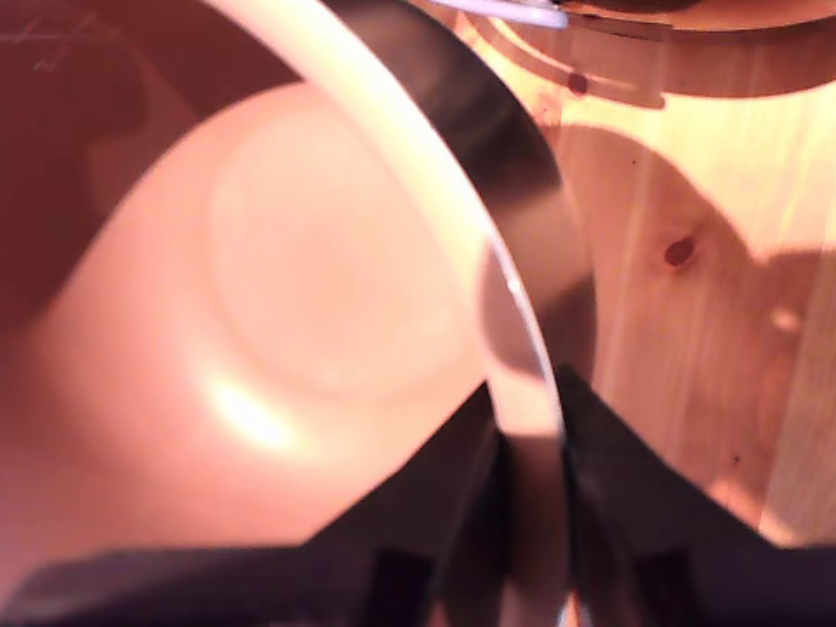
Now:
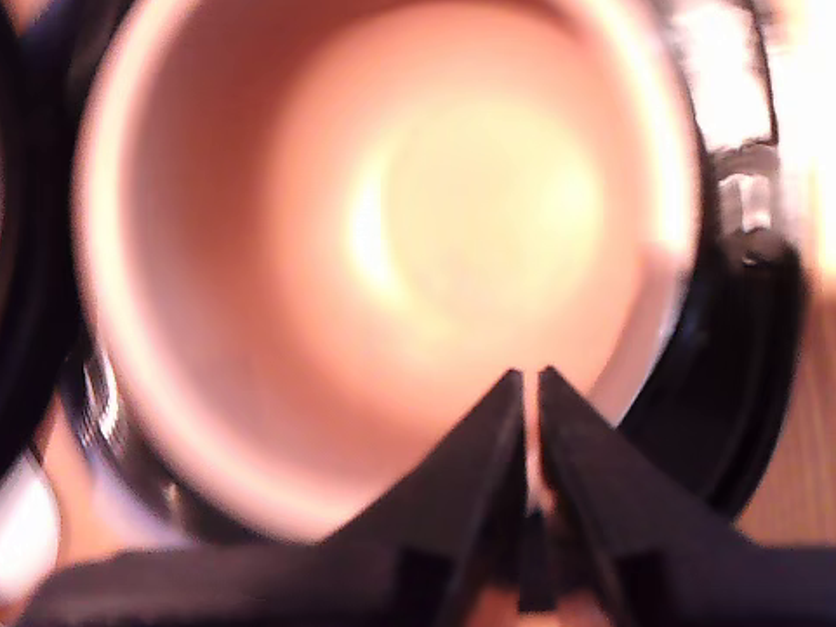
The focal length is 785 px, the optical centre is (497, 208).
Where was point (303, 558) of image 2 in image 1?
on the gripper
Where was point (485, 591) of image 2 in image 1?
on the gripper
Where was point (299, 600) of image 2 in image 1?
on the gripper
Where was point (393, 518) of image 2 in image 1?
on the gripper
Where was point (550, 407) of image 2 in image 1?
on the gripper
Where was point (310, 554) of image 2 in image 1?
on the gripper
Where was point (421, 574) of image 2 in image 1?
on the gripper
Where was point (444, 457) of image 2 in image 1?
on the gripper
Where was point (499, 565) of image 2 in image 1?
on the gripper
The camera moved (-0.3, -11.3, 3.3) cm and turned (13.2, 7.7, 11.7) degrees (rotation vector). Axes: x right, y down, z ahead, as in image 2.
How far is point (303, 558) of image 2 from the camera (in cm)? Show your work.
Same point in image 1: it moves with the camera, so can't triangulate
Depth ≈ 5.9 cm
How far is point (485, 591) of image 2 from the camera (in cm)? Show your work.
Same point in image 1: it moves with the camera, so can't triangulate
Depth ≈ 9.1 cm
